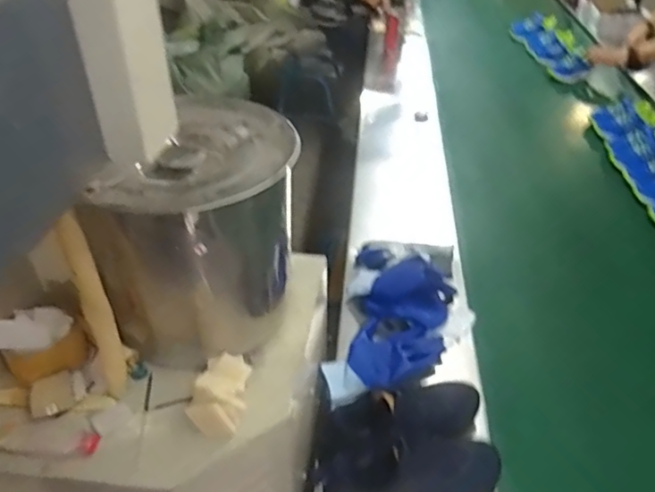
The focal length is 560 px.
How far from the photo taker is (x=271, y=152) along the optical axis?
0.632 m

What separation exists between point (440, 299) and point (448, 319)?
43mm

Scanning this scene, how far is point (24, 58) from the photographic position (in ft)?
1.071

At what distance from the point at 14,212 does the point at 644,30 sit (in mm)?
2375

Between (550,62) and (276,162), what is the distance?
6.048 ft

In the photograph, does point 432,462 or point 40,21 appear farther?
point 432,462

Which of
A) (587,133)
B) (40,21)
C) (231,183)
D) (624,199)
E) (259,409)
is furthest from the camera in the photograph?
(587,133)

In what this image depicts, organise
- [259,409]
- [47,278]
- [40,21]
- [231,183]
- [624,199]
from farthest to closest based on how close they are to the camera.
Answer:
[624,199]
[47,278]
[259,409]
[231,183]
[40,21]

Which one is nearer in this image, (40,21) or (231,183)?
(40,21)

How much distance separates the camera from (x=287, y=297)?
31.17 inches

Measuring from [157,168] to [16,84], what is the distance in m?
0.337

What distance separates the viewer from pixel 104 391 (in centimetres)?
67.4

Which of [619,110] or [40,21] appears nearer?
[40,21]

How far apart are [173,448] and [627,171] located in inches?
53.27

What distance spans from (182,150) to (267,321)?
0.254 m

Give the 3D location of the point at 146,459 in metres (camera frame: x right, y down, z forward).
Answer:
(-0.191, 0.227, 0.610)

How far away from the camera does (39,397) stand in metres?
0.652

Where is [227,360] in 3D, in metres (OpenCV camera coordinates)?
(-0.119, 0.138, 0.683)

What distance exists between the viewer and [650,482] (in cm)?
93.5

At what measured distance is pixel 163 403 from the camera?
0.665 meters

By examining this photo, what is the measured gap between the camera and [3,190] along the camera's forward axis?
32.7 cm

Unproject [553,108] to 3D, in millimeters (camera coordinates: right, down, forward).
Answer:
(763, -463, 1823)

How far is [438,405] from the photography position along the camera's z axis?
80.8 centimetres
